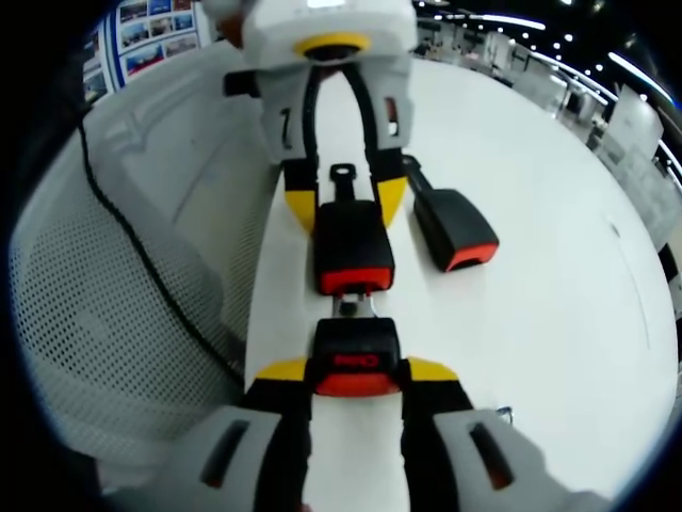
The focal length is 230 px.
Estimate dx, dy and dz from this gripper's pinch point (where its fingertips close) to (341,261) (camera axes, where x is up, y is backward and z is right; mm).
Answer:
(61, -9, -8)

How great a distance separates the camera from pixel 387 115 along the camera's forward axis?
0.377 feet

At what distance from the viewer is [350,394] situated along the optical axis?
0.346 feet

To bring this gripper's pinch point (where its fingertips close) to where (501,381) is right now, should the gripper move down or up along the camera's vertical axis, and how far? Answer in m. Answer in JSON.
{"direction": "down", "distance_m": 0.024}

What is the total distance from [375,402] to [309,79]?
0.195 metres

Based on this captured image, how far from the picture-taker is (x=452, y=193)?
6.96 inches

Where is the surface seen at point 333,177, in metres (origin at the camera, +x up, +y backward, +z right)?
(0.087, -0.223, -0.015)

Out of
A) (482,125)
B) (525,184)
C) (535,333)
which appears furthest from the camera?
(482,125)

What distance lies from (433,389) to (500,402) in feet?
0.316

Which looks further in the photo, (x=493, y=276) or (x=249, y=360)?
(x=493, y=276)

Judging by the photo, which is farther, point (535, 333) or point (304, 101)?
point (535, 333)

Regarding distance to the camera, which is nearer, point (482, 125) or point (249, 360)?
point (249, 360)

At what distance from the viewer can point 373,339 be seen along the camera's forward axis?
11.8 cm

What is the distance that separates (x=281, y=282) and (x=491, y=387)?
0.174 meters

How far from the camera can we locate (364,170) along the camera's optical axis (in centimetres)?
23.4

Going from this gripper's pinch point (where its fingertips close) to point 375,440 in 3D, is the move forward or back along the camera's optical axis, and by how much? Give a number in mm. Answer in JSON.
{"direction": "back", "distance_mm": 20}

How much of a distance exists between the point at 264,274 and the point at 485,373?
0.181 meters

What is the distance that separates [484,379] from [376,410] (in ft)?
0.255

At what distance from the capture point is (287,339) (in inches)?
5.57

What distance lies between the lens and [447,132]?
29.9cm

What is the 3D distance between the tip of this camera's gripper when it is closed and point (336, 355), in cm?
2.1

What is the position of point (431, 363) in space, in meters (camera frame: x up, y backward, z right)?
(-0.049, -0.095, 0.040)

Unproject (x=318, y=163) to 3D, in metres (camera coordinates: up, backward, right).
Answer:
(0.065, -0.140, -0.020)

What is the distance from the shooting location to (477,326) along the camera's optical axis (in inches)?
5.52

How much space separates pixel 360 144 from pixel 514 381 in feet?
0.994

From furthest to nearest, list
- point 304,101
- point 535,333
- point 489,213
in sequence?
point 489,213 > point 535,333 > point 304,101

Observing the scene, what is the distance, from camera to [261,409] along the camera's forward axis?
0.198 ft
